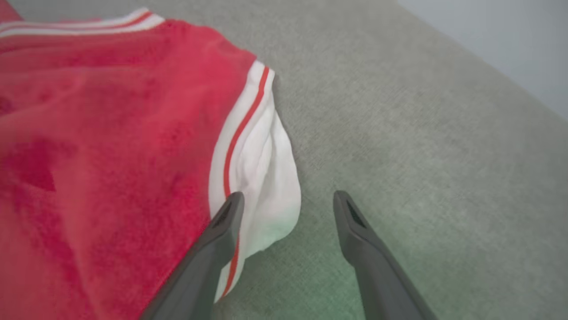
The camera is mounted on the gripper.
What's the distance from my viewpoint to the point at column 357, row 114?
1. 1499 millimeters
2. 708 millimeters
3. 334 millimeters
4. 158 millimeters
4
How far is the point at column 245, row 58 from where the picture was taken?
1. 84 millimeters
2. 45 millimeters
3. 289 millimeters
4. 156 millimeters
4
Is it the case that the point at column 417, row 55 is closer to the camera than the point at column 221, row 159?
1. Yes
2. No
2
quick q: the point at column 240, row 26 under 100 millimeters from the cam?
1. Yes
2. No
2
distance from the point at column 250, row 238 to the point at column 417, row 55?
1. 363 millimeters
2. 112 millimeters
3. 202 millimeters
3
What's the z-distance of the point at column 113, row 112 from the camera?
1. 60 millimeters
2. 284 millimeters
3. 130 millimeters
3
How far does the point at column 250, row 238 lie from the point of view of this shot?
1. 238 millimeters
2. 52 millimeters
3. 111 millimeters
3
